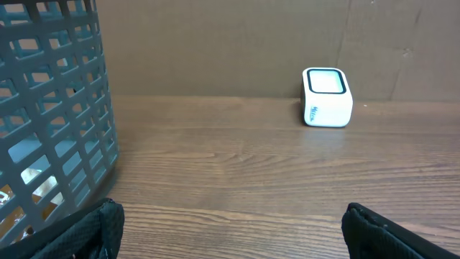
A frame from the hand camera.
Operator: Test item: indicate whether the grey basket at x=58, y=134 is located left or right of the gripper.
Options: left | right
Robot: left
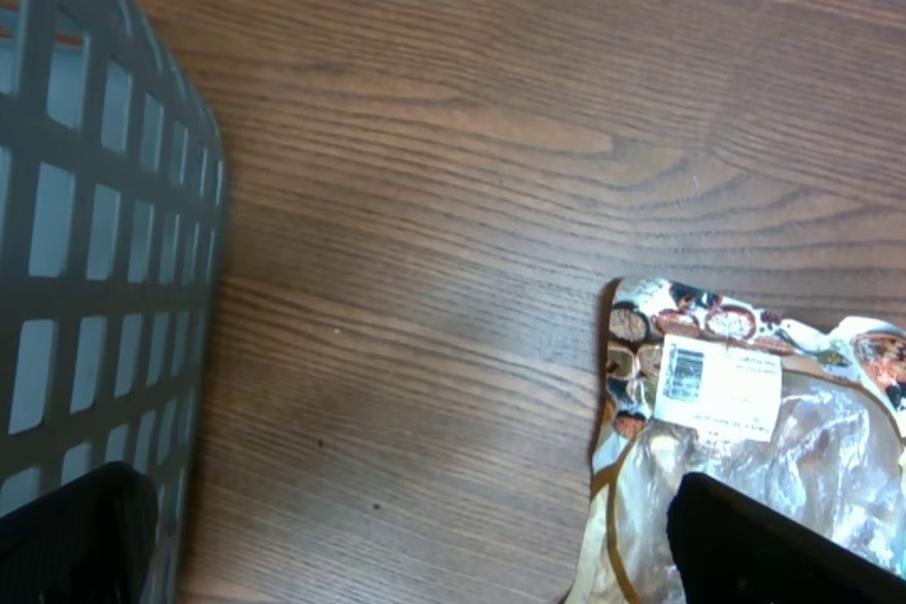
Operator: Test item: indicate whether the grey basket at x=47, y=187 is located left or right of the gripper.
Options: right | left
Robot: left
